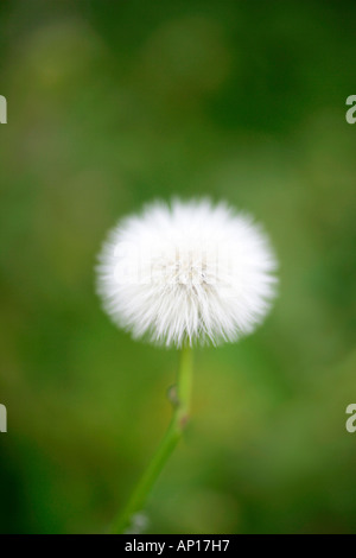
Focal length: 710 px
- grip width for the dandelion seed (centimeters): 3.9
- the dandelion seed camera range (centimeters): 15.4
